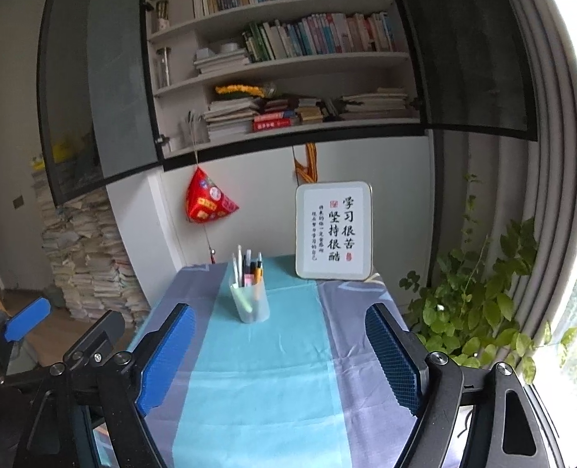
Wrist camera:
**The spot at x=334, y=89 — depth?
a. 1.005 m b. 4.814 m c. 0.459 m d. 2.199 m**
a

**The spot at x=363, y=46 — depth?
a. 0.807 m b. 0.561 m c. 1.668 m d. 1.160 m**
a

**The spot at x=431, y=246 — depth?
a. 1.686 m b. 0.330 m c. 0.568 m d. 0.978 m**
d

